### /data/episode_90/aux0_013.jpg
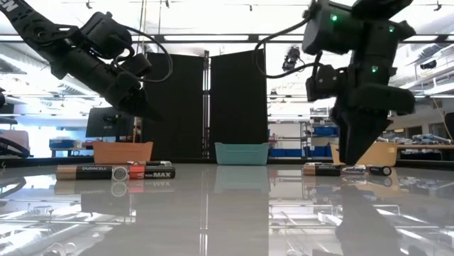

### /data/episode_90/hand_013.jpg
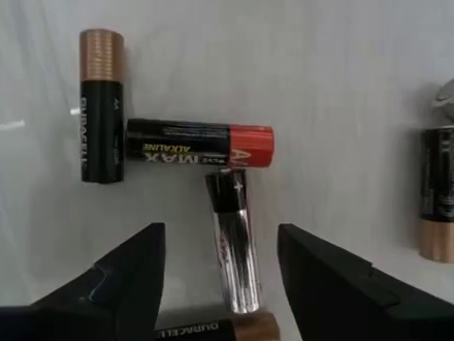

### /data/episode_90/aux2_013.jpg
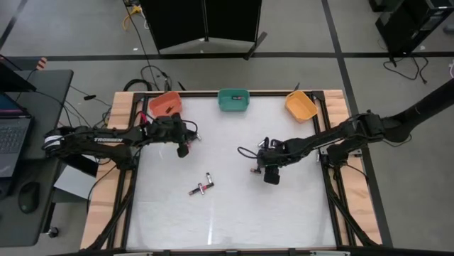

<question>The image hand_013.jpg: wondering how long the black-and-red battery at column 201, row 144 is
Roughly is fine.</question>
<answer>5 cm.</answer>
